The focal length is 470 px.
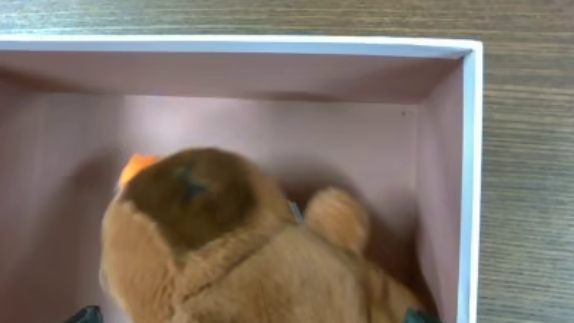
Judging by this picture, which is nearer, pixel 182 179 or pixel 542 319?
pixel 182 179

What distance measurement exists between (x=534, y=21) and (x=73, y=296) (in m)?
0.251

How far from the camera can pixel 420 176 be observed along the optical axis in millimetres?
209

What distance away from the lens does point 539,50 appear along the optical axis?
0.212 m

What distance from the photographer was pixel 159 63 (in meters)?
0.157

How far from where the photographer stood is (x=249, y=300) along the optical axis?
0.124 m

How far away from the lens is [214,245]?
0.131 m

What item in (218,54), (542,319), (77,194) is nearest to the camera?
(218,54)

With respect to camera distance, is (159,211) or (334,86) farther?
(334,86)

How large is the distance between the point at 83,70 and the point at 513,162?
0.602 feet

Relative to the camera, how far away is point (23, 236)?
0.222 m

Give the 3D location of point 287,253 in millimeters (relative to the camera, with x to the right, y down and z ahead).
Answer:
(0, 26, 133)

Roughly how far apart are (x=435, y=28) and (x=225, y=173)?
4.97 inches

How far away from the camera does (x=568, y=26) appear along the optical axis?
0.212m

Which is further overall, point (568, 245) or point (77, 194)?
point (77, 194)

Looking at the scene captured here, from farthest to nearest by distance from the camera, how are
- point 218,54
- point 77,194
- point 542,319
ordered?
point 77,194 > point 542,319 > point 218,54

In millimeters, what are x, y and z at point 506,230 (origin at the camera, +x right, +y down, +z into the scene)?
(95, 30, 210)

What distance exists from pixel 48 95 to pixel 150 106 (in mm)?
55

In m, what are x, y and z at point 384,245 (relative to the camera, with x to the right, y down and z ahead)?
(0.043, 0.037, 0.215)

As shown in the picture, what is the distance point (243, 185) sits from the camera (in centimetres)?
15.0

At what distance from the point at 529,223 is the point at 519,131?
40 millimetres

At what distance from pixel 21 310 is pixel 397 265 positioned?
7.15 inches

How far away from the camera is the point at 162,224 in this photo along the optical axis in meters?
0.139
